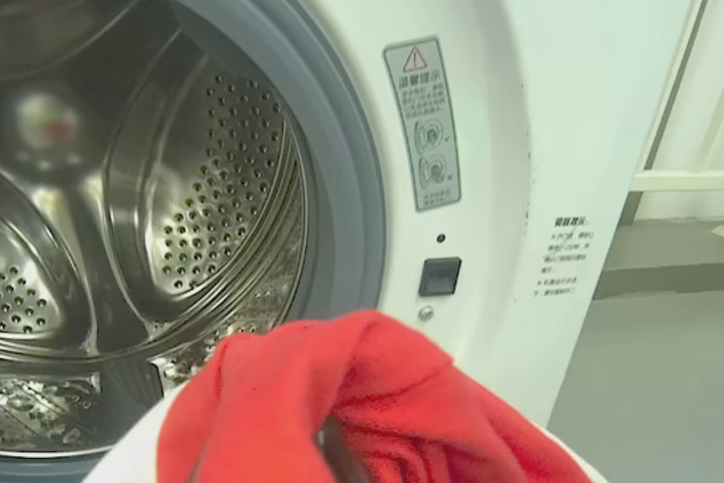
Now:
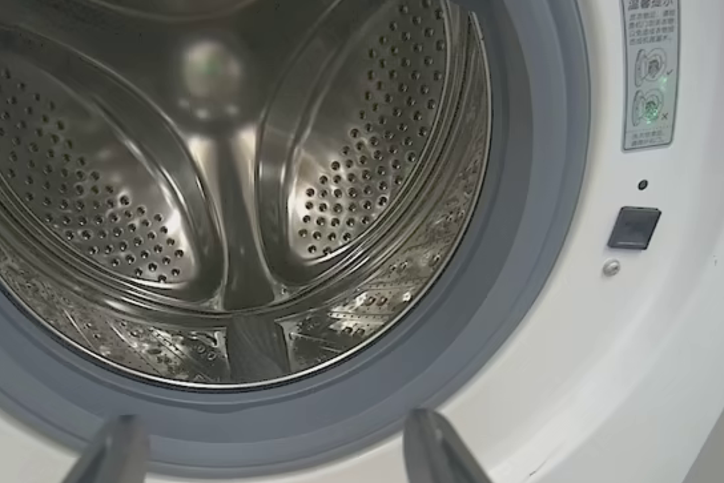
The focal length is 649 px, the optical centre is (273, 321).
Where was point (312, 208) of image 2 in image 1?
[171, 244]
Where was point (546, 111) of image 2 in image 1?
[338, 184]
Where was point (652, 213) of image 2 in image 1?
[454, 261]
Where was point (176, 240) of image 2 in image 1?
[36, 290]
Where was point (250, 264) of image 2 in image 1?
[119, 304]
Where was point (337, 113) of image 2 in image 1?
[187, 148]
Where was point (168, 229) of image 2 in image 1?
[26, 280]
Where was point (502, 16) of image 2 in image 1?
[283, 103]
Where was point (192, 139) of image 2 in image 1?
[37, 190]
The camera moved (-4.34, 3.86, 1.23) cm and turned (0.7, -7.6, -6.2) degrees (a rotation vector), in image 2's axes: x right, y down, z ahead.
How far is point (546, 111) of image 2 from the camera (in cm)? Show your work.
Match in image 1: (338, 184)
Lens distortion: small
Without the rotation = (338, 184) rotated by (-0.7, 7.6, 6.2) degrees = (441, 202)
Disparity in x = 441 - 546 = -105 px
Pixels from centre = 441 - 273 = 168 px
Depth = (focal length * move right - pixels from centre * move ahead) / disparity = (649 * (-4.34) - 168 * 1.23) / (-105) = (-2816.66 - 206.64) / (-105) = -3023.3 / (-105) = 28.8 cm
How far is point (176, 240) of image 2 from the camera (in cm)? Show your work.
Match in image 1: (36, 290)
Lens distortion: small
Without the rotation = (36, 290) rotated by (-0.7, 7.6, 6.2) degrees = (134, 279)
Disparity in x = 134 - 176 = -42 px
Pixels from centre = 134 - 273 = -139 px
Depth = (focal length * move right - pixels from centre * move ahead) / disparity = (649 * (-4.34) - (-139) * 1.23) / (-42) = (-2816.66 - (-170.97)) / (-42) = -2645.69 / (-42) = 63.0 cm
